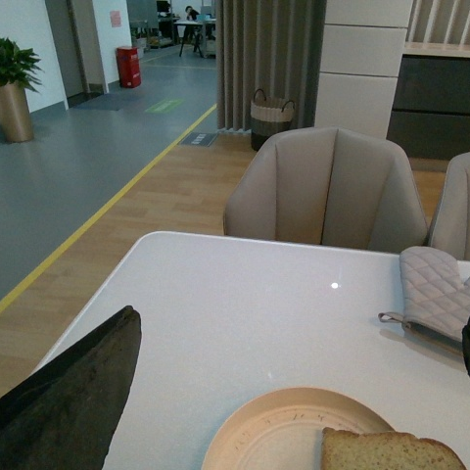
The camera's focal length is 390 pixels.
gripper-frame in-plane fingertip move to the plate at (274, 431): right 0.3 centimetres / down 33.6 centimetres
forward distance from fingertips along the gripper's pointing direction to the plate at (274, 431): 19.4 centimetres
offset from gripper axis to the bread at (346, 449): right 7.6 centimetres / down 31.6 centimetres
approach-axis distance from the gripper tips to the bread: 16.0 centimetres
